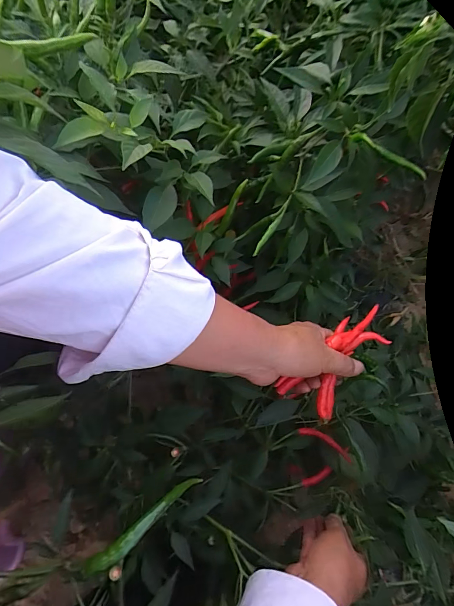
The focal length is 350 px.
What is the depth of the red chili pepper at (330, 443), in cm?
48.5
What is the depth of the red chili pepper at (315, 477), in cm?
47.9
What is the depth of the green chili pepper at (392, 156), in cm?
29.2
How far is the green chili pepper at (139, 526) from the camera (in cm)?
24.2
